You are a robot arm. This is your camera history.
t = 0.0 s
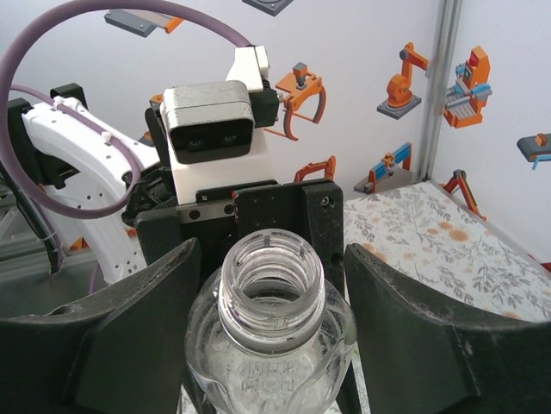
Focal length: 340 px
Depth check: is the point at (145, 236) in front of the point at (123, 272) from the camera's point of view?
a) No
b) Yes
b) Yes
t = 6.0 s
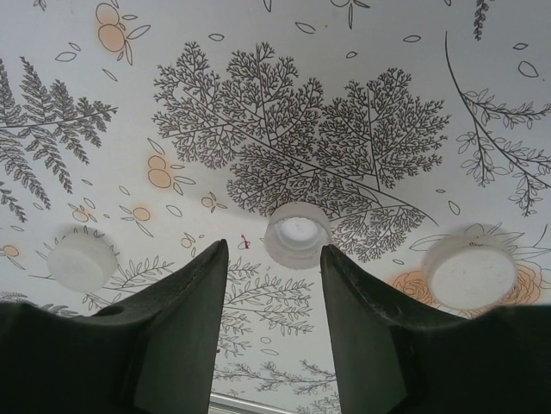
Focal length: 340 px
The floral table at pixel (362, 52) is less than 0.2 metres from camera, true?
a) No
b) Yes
b) Yes
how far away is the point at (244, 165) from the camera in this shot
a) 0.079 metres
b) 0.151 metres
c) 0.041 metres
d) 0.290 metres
b) 0.151 metres
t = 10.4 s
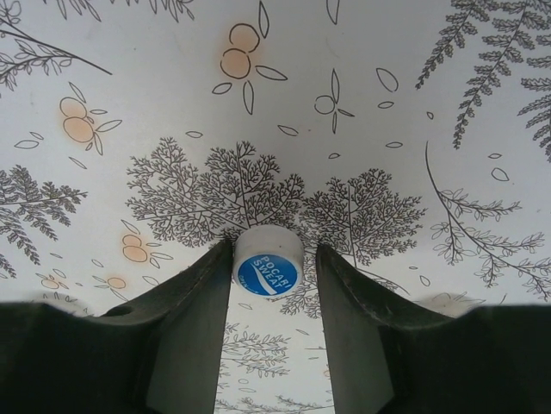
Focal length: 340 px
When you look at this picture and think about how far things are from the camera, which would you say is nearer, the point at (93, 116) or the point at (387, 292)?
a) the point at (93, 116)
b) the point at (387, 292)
b) the point at (387, 292)
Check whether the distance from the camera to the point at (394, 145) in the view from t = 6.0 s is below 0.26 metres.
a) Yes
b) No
a) Yes
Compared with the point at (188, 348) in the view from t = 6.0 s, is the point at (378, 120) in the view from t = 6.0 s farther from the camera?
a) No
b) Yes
b) Yes
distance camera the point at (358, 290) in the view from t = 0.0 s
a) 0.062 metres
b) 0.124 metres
b) 0.124 metres
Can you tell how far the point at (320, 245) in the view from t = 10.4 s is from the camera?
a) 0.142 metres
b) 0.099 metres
a) 0.142 metres
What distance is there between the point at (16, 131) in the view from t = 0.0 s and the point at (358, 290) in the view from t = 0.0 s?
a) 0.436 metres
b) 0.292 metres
a) 0.436 metres
